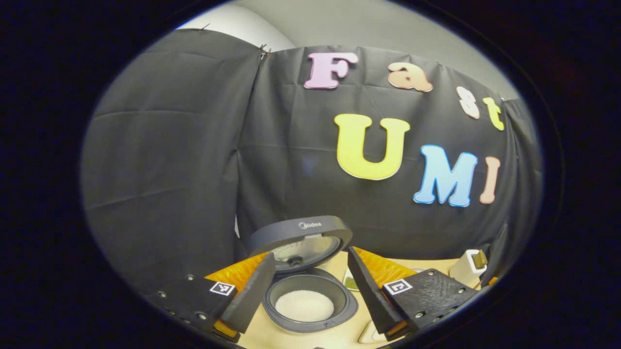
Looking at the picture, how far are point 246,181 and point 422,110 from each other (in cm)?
93.5

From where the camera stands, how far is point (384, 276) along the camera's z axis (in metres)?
0.08

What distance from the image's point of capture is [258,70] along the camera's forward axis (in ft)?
2.16

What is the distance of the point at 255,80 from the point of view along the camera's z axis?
0.67 m

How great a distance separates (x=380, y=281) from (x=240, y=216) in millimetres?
855

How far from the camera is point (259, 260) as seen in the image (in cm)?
11.4

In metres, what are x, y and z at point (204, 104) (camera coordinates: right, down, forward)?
(-0.446, -0.355, 0.465)

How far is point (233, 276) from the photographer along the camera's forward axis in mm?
80

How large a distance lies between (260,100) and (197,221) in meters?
0.72

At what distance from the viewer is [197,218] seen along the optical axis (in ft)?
1.69

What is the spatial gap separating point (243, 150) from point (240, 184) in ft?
0.68

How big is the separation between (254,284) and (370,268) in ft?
0.28

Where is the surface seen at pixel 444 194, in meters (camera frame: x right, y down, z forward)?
(0.570, 0.076, 0.479)

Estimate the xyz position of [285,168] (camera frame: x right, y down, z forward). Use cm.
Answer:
(-12.1, -5.7, 73.1)

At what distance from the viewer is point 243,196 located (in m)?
0.77

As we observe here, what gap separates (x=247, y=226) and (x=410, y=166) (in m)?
0.88

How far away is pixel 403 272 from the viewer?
0.08 m

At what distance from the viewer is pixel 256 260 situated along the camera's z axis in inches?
4.42
